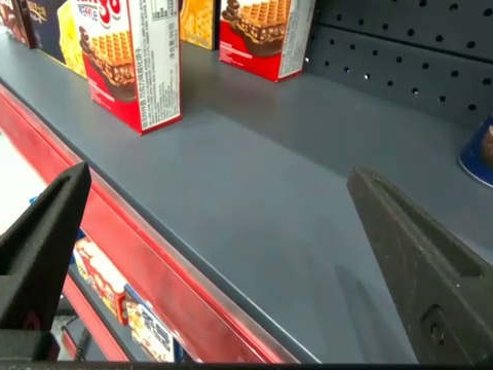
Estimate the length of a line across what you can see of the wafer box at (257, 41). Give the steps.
Physical size: about 10.4 cm
Endpoints: (220, 41), (306, 41)
Apparent size = 306 - 220 = 86 px
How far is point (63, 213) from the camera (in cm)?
9.9
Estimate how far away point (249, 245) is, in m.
0.207
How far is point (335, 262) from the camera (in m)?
0.200
